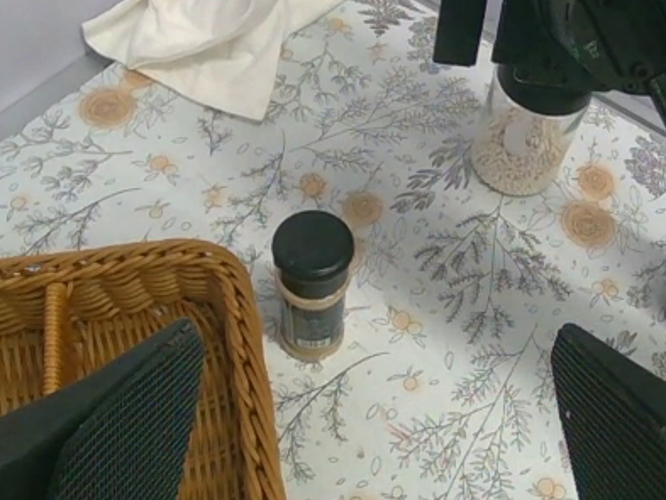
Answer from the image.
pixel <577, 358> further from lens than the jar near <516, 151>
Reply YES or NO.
NO.
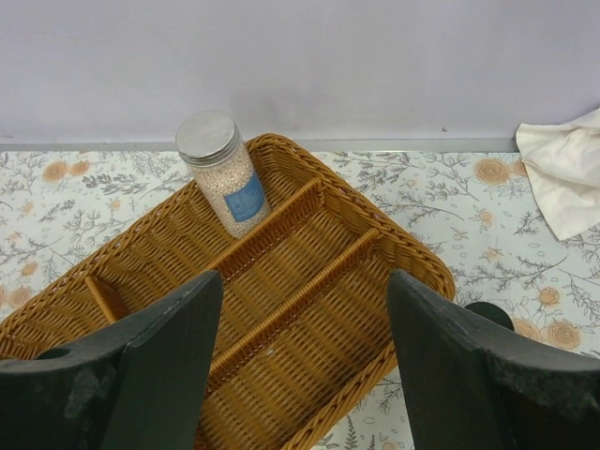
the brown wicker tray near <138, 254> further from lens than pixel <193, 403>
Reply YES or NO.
YES.
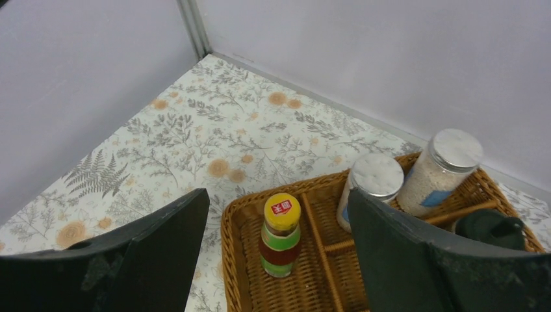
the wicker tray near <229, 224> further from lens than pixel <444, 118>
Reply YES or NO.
NO.
